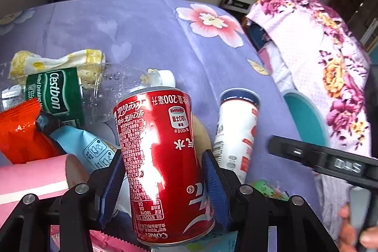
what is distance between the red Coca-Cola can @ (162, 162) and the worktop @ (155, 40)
A straight line from the red Coca-Cola can @ (162, 162) to the worktop @ (155, 40) would be 248 millimeters long.
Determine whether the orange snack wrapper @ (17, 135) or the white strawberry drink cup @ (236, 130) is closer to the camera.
Out of the orange snack wrapper @ (17, 135) and the white strawberry drink cup @ (236, 130), closest to the camera is the orange snack wrapper.
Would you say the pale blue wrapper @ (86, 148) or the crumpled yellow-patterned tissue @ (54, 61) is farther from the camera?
Comparing the crumpled yellow-patterned tissue @ (54, 61) and the pale blue wrapper @ (86, 148), the more distant object is the crumpled yellow-patterned tissue.
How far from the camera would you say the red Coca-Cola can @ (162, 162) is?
The estimated depth of the red Coca-Cola can @ (162, 162) from the camera is 101 millimeters.
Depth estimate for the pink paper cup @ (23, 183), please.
From the lens, the pink paper cup @ (23, 183) is about 89 millimeters away.
